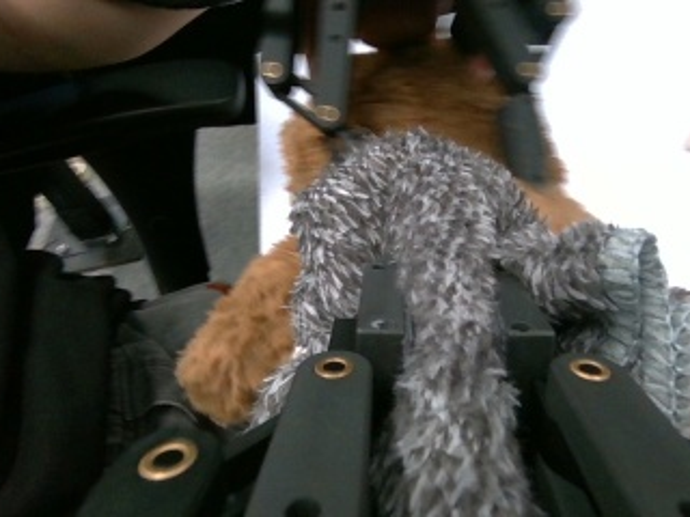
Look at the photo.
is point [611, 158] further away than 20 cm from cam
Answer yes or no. yes
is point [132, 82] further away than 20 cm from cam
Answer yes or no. yes
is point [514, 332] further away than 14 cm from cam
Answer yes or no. no
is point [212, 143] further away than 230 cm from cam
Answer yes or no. no
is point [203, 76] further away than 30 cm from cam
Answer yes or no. yes
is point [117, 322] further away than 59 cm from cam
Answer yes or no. no
